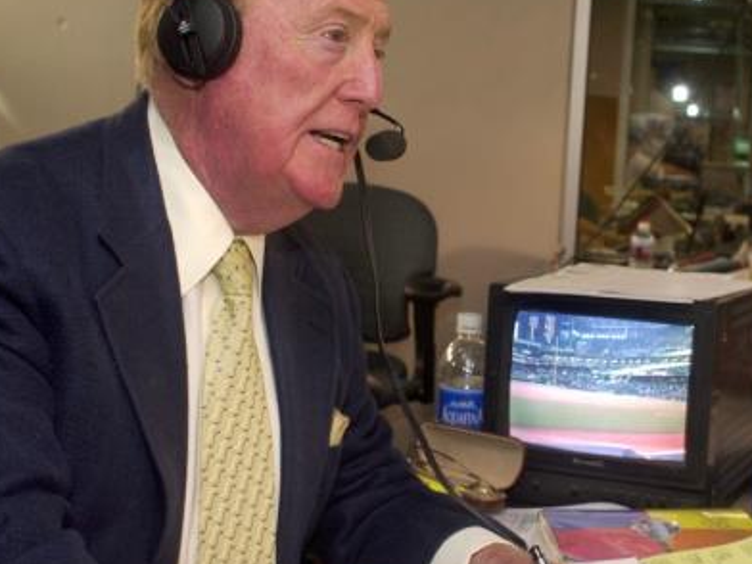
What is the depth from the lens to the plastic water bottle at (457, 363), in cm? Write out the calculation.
Edge pixels: (463, 311), (459, 427)
True size across the view: about 17.9 cm
Apparent size = sqrt((463 - 459)^2 + (427 - 311)^2) = 116 px
Focal length: about 1030 px
Distance = focal length * true size / apparent size = 1030 * 17.9 / 116 = 158.9 cm
